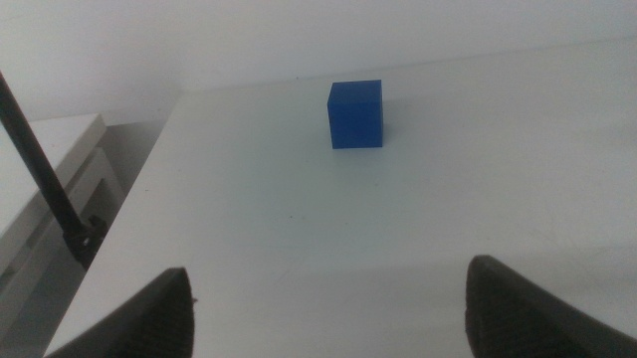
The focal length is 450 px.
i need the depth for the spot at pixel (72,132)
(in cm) 54.1
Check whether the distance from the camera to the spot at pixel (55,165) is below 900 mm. yes
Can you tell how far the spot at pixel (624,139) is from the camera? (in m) 0.390
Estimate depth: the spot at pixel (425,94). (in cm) 51.9
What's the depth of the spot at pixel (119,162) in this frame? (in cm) 67.5
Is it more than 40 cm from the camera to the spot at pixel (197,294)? no
